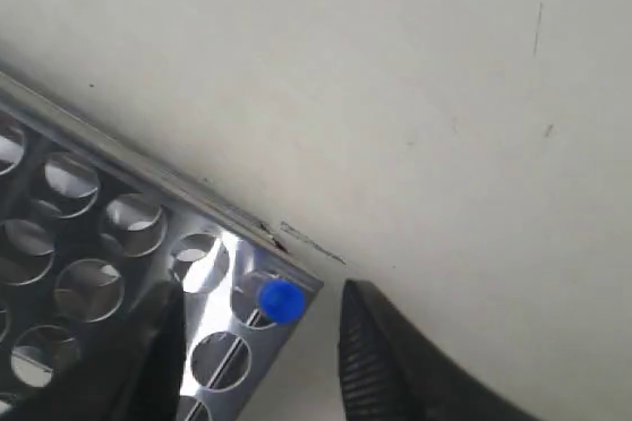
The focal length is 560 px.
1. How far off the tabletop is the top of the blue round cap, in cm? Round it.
12 centimeters
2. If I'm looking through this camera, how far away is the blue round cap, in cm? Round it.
17 centimeters
